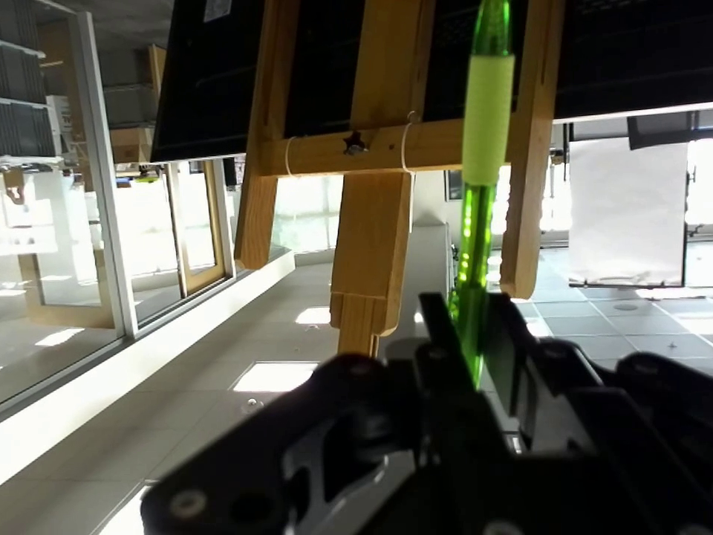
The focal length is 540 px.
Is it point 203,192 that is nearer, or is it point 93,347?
point 93,347

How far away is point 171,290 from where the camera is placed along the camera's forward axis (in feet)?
19.065

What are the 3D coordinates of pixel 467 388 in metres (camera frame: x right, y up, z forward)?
(0.022, -0.024, 0.108)

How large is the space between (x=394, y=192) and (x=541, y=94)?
240mm

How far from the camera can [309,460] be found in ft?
0.325

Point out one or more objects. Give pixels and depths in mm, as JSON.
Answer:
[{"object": "pen", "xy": [486, 122], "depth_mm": 142}]

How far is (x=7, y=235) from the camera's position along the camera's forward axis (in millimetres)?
3911

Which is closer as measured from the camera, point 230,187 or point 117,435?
point 117,435

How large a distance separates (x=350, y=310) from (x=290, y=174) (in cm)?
26.0

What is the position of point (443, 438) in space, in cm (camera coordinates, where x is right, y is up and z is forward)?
(1.5, -2.8, 9.0)

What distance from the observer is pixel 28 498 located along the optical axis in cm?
327.9

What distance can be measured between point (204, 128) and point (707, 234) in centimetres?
665.1

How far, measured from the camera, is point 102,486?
3.342 m

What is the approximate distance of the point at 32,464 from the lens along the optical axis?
3.632m

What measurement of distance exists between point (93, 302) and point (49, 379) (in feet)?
3.880

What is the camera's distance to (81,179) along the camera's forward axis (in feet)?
15.032

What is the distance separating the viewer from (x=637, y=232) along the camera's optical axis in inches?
127.21

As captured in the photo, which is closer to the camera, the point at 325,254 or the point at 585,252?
the point at 585,252
